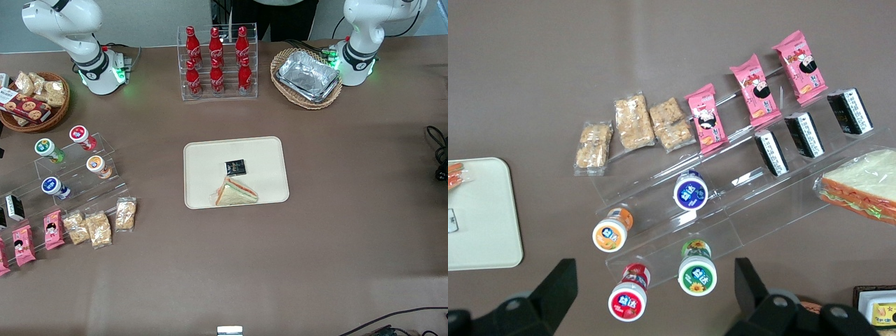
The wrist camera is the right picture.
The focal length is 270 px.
(1) need to line the fingers up with the green gum at [696, 273], which way, left or right?
Solution: With respect to the fingers, the green gum at [696, 273] is located on the right.
(2) need to line the fingers up with the red-lidded canister at [628, 299], which way, left or right?
Solution: With respect to the fingers, the red-lidded canister at [628, 299] is located on the left.
(3) How far forward until the jaws are level with the green gum at [696, 273]?
Solution: The approach depth from the fingertips to the green gum at [696, 273] is about 8.5in.
(4) Tell me how much farther the gripper must advance to line up with the red-lidded canister at [628, 299].
Solution: The axial distance from the jaws to the red-lidded canister at [628, 299] is 8.7in.
